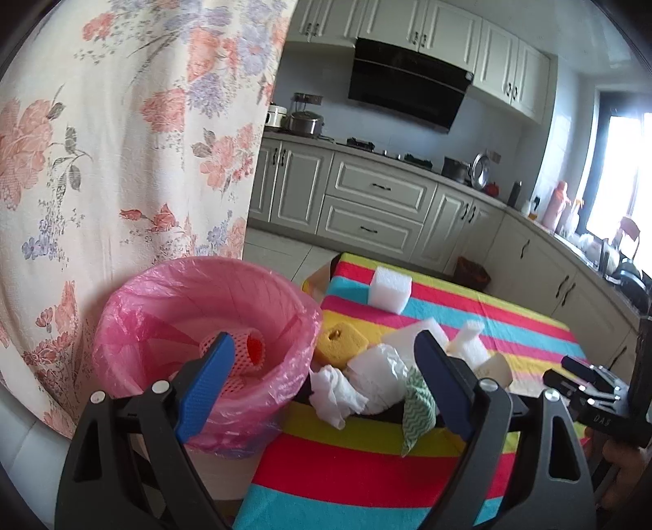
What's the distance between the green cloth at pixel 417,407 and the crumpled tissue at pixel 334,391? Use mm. Close to 92 mm.
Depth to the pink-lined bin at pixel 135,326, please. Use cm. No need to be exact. The camera is 25 cm from the pink-lined bin at pixel 135,326.
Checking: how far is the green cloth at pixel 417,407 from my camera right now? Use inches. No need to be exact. 9 in or so.
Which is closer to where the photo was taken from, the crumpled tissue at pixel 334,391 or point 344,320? The crumpled tissue at pixel 334,391, by the look of it.
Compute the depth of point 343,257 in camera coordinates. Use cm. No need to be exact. I'd say 57 cm.
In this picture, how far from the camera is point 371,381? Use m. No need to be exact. The depth is 0.25 m.
